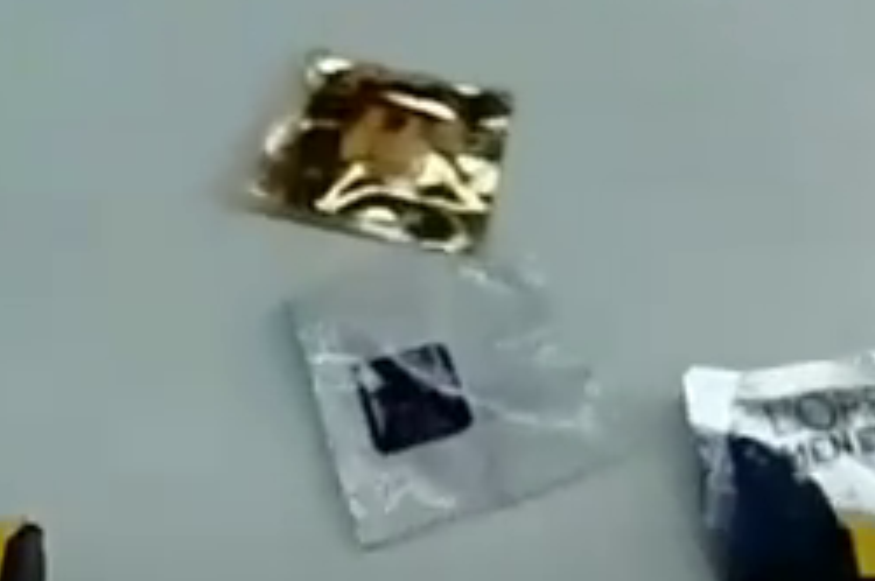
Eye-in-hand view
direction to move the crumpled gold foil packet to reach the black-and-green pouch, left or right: right
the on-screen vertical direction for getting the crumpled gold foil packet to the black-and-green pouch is down
